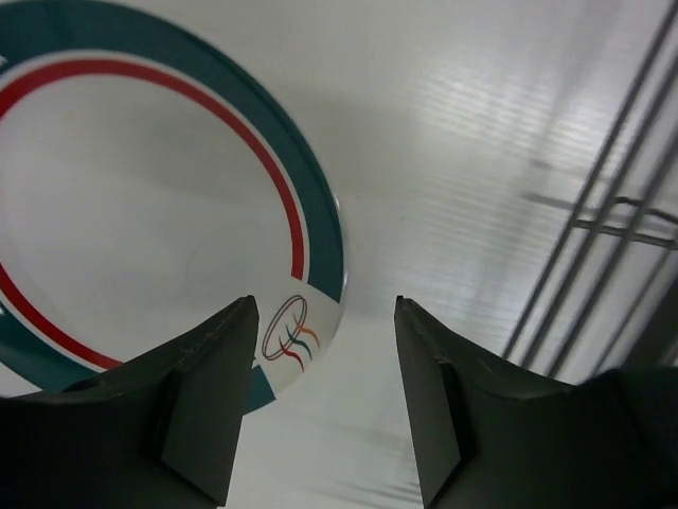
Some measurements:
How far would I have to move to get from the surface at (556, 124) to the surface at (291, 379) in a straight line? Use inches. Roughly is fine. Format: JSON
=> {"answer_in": 7}
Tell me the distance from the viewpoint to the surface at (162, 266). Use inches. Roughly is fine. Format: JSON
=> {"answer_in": 8}
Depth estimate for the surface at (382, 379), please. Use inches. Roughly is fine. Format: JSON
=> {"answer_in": 9}
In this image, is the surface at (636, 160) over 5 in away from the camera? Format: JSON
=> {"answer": true}
